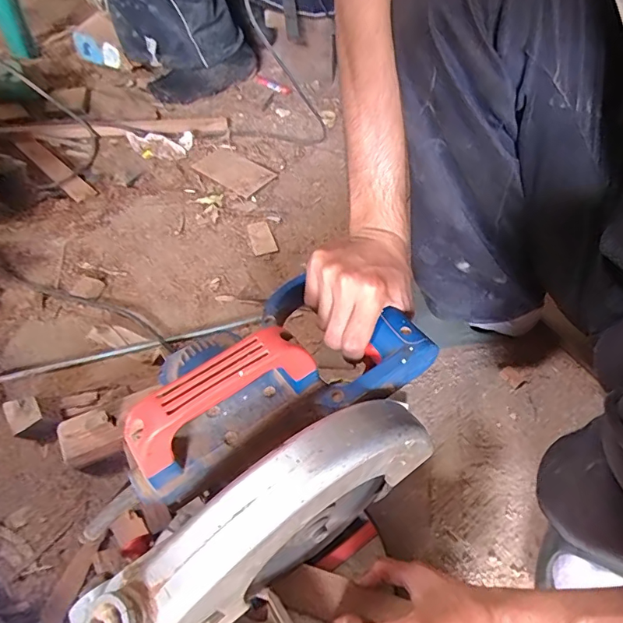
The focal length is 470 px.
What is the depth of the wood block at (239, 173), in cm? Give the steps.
Edge pixels: (191, 164), (277, 176)
Real span ≈ 16.5 cm
Span in the image = sqrt((277 - 191)^2 + (176 - 164)^2) = 87 px
Depth = focal length * real span / span in the image = 470 * 16.5 / 87 = 89.1 cm
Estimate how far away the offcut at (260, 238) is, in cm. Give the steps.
Edge pixels: (255, 222), (266, 255)
Real span ≈ 5.8 cm
Span in the image = sqrt((266 - 255)^2 + (255 - 222)^2) = 35 px
Depth = focal length * real span / span in the image = 470 * 5.8 / 35 = 77.9 cm
